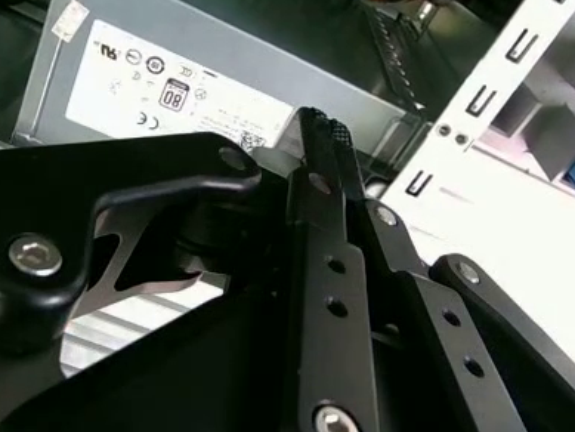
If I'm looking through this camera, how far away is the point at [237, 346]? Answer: Approx. 8.0 cm.
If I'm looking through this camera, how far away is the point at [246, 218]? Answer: Approx. 11.1 cm.
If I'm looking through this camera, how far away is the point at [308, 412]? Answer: Approx. 6.5 cm.
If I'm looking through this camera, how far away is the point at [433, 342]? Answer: Approx. 8.7 cm.
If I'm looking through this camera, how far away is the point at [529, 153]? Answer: Approx. 39.7 cm.
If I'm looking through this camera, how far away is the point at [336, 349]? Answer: Approx. 7.6 cm.
